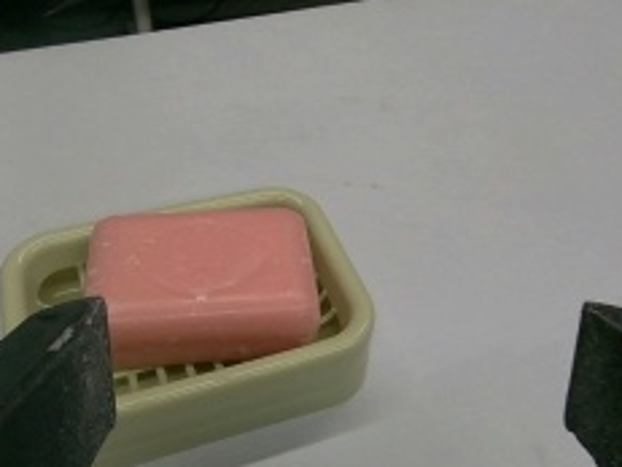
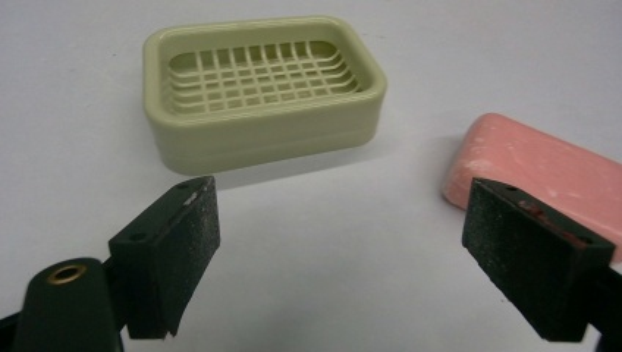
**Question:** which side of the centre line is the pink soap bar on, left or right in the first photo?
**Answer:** Left

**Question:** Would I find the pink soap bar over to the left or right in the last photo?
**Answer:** Right

